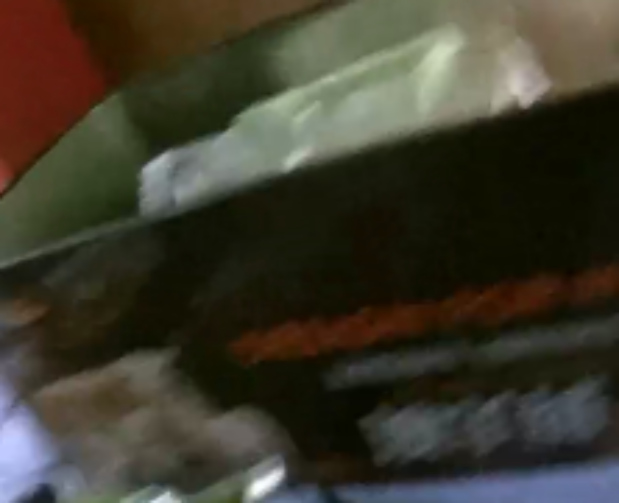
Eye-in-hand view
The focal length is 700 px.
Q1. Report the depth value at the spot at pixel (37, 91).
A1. 34.2 centimetres

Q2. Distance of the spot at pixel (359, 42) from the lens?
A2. 22.4 centimetres

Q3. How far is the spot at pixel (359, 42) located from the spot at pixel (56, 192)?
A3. 11.0 centimetres

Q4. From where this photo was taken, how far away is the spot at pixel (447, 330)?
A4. 12.8 centimetres

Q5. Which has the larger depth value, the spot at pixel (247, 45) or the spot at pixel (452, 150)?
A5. the spot at pixel (247, 45)

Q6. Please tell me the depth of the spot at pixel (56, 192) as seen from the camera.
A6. 21.8 centimetres

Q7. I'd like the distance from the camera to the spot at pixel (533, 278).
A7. 11.7 centimetres

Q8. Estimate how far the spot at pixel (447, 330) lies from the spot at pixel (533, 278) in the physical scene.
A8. 2.0 centimetres

